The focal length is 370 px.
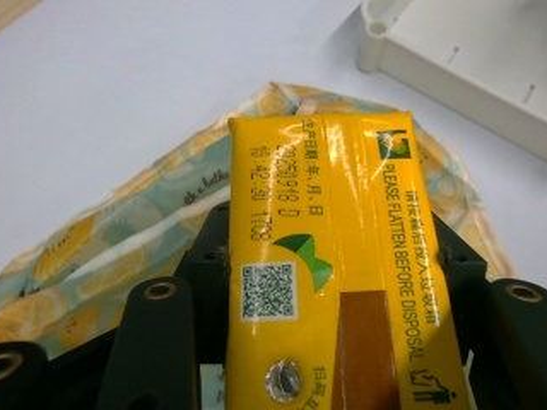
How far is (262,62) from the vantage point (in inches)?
11.45

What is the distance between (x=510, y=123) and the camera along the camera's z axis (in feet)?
0.798

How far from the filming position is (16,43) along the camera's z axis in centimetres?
30.0

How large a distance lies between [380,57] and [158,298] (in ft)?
0.845

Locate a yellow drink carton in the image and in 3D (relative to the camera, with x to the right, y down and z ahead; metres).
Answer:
(334,248), at (0.013, 0.009, 0.076)

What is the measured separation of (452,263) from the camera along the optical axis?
0.250ft

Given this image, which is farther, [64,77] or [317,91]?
[64,77]

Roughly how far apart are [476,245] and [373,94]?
13.5cm

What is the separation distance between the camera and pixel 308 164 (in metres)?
0.083

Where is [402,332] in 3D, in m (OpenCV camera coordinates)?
(0.025, 0.024, 0.070)

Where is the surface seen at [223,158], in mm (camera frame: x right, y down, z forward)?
(-25, -23, 185)

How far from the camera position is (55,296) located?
16.2cm

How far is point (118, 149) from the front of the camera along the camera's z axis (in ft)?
0.863

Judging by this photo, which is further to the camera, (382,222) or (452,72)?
(452,72)

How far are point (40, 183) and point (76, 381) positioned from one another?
9.02 inches

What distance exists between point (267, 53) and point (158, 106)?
0.095m

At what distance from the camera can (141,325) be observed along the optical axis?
6.3cm

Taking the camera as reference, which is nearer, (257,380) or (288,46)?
(257,380)
